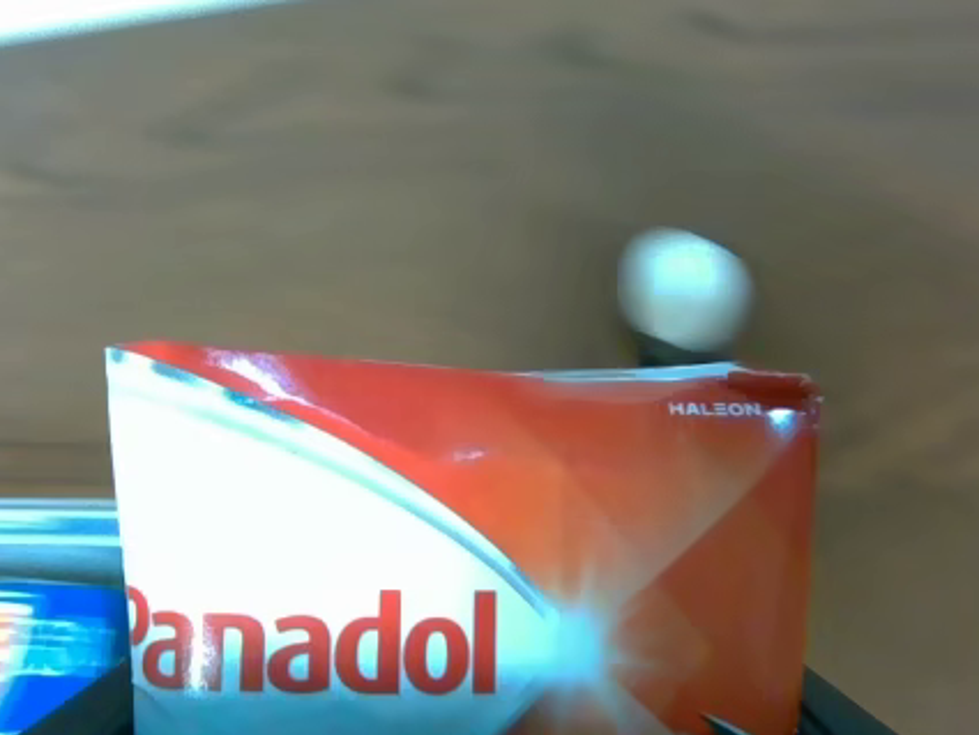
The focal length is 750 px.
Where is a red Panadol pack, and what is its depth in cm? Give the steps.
Position in the image: (466, 563)
Edges: (130, 586), (807, 586)
Size in pixels = 807 − 130 = 677 px
Actual size ≈ 6.3 cm
Depth = focal length × actual size ÷ size in pixels = 750 × 6.3 ÷ 677 = 7.0 cm
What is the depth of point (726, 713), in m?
0.069
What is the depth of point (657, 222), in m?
0.369
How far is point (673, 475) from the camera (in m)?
0.070
